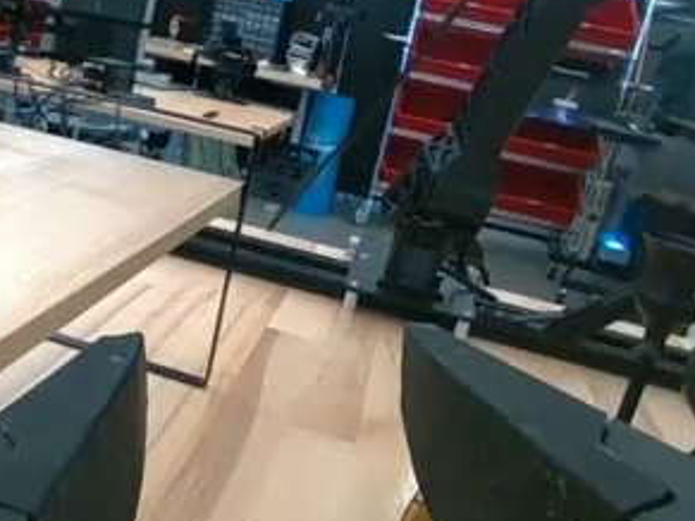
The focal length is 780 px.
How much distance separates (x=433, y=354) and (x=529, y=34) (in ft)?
1.882

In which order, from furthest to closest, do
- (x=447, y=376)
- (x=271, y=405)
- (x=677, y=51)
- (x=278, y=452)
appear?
(x=677, y=51)
(x=271, y=405)
(x=278, y=452)
(x=447, y=376)

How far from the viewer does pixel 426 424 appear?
9.8 centimetres

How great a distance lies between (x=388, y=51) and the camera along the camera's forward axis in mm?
4473

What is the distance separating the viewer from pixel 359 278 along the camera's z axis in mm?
772

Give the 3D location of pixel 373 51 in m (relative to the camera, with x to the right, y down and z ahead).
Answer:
(0.133, -1.199, 4.480)

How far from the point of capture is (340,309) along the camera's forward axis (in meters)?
0.743

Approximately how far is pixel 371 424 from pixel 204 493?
0.158 meters

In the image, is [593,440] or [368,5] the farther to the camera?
[368,5]

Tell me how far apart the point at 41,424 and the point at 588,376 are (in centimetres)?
71.2

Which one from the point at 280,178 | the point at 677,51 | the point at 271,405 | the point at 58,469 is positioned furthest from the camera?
the point at 677,51

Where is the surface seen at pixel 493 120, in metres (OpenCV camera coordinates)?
(0.118, -0.118, 0.677)

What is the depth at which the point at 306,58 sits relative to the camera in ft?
14.829

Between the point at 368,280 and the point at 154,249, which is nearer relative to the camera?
the point at 154,249

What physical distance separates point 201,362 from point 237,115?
5.887ft

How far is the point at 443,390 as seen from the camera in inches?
3.69

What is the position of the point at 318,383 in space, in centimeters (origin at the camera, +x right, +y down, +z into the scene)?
(-2.4, 9.0, 57.9)

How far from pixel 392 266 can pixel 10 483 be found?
2.330ft

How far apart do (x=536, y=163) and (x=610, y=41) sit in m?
0.728

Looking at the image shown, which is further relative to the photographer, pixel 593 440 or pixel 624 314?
pixel 624 314

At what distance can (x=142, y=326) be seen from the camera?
59.2cm

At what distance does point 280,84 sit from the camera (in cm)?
424.3

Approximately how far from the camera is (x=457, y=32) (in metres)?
4.397
